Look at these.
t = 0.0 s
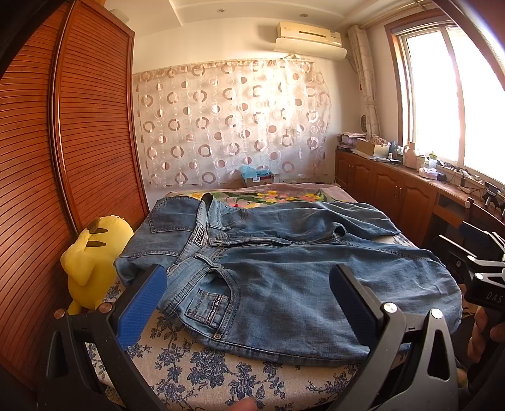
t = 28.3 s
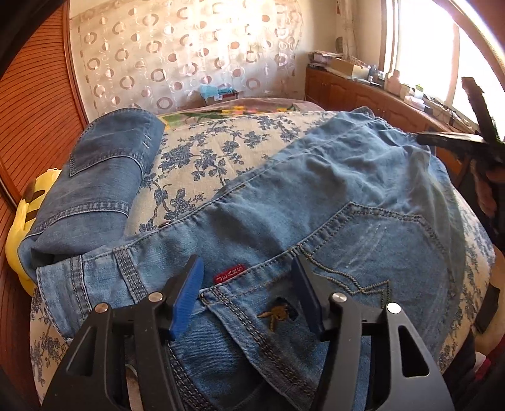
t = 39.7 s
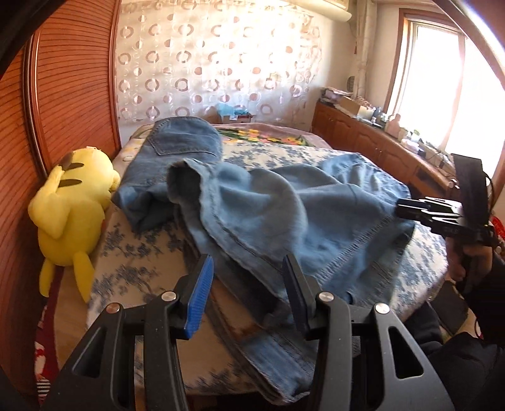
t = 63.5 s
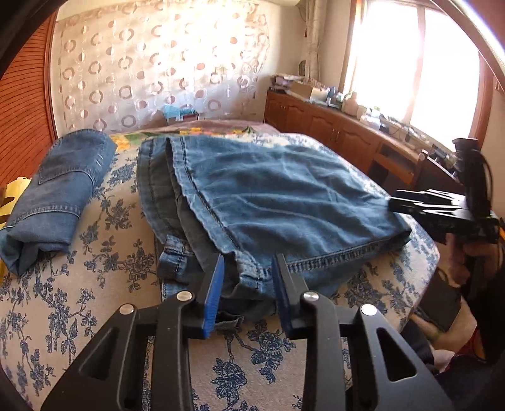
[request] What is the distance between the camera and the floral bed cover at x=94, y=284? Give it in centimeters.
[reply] Close to 13.4 cm.
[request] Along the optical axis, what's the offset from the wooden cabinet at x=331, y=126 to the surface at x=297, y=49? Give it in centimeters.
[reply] I'd say 27.6 cm.
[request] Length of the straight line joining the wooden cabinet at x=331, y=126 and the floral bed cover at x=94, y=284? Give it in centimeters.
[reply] About 174.5 cm apart.
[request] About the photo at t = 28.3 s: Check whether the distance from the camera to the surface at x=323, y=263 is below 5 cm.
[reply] nope
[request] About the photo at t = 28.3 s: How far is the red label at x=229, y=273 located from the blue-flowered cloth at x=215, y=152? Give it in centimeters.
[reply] ~18.8 cm
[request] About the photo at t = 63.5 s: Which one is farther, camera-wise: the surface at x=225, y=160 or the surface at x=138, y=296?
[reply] The surface at x=225, y=160 is more distant.
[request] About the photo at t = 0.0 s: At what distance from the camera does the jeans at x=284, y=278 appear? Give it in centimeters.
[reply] 30.3 cm from the camera.
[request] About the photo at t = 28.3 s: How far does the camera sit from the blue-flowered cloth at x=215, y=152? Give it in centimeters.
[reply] Roughly 25.9 cm.
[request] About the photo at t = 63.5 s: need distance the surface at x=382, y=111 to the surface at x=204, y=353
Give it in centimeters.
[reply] About 197.3 cm.
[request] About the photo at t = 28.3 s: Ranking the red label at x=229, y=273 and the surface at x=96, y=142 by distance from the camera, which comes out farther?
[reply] Probably the surface at x=96, y=142.
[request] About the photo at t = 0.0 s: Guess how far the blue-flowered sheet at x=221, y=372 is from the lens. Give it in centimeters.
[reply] The depth is 17.3 cm.
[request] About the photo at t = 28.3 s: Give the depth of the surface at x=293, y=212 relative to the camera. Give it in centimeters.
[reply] Roughly 15.4 cm.
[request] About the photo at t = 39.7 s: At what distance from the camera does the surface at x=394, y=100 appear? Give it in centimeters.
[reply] It's about 137.1 cm away.
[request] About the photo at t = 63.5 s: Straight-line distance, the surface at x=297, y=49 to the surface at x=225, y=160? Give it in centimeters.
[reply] Looks like 251.1 cm.
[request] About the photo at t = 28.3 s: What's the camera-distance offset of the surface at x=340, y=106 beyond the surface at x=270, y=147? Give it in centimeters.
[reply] It's 125.0 cm farther away.
